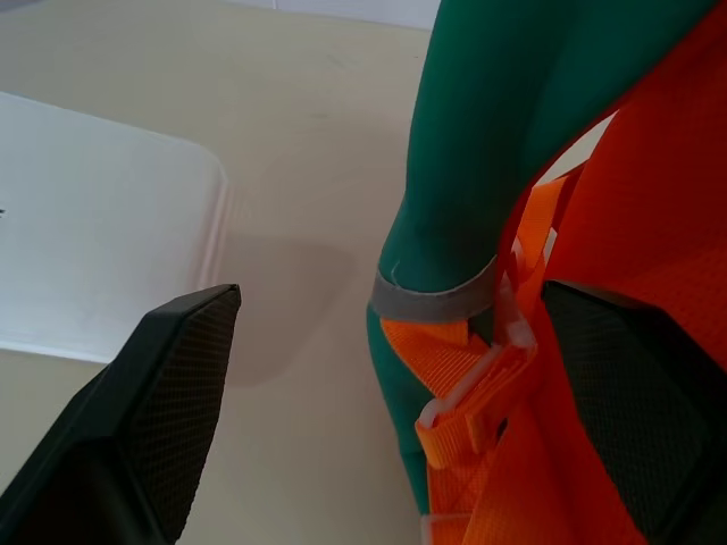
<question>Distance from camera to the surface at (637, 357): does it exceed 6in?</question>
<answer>no</answer>
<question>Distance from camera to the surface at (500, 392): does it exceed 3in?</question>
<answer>yes</answer>
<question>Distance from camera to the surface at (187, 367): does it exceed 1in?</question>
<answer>yes</answer>
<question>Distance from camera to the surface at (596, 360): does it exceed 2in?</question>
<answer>yes</answer>
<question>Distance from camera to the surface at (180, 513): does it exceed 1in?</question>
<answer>yes</answer>
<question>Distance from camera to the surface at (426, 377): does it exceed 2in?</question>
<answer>yes</answer>
